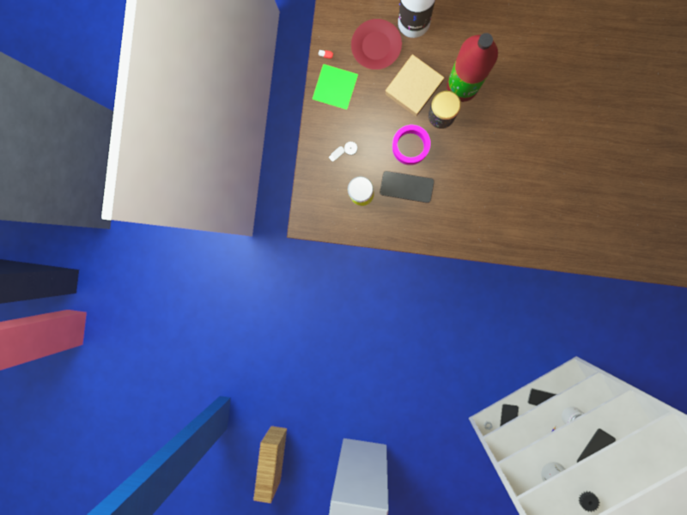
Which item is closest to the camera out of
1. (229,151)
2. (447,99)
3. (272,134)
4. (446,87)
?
(447,99)

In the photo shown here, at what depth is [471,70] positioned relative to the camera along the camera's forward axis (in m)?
1.192

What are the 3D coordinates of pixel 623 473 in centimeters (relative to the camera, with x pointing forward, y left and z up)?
(149.5, -81.4, -62.9)

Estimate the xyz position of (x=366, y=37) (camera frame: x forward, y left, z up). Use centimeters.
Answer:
(143.7, -6.4, 61.6)

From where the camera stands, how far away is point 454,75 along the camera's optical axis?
4.252 ft

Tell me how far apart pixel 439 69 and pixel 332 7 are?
1.146ft

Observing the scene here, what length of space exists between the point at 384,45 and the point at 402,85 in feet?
0.443

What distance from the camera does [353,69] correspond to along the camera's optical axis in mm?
1445

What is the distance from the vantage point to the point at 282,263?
2338mm

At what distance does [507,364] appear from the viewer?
2271mm

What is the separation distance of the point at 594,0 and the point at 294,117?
1298mm

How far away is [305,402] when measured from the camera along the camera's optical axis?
2.337 metres

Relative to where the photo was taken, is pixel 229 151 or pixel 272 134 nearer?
pixel 229 151

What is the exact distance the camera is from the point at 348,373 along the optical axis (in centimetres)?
232.2

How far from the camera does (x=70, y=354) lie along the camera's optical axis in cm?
241.5

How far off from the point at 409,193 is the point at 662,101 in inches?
28.39

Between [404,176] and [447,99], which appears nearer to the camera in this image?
[447,99]
